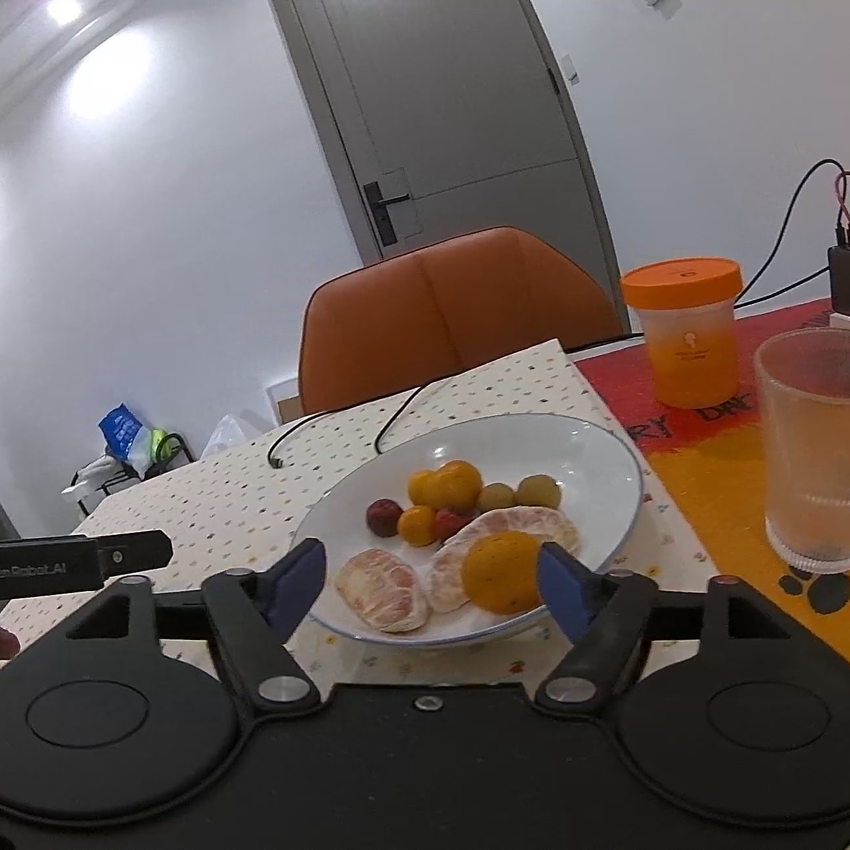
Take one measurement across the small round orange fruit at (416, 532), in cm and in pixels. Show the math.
Physical span: about 2.4 cm
Opposite edges: (415, 507), (418, 546)
Apparent span = sqrt((418 - 415)^2 + (546 - 507)^2) = 39 px
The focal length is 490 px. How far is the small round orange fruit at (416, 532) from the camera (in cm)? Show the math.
Distance = focal length * physical span / apparent span = 490 * 2.4 / 39 = 30.2 cm
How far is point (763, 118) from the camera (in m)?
0.556
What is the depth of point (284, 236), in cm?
160.7
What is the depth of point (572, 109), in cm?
138.5
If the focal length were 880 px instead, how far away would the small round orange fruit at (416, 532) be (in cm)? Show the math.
Distance = focal length * physical span / apparent span = 880 * 2.4 / 39 = 54.2 cm
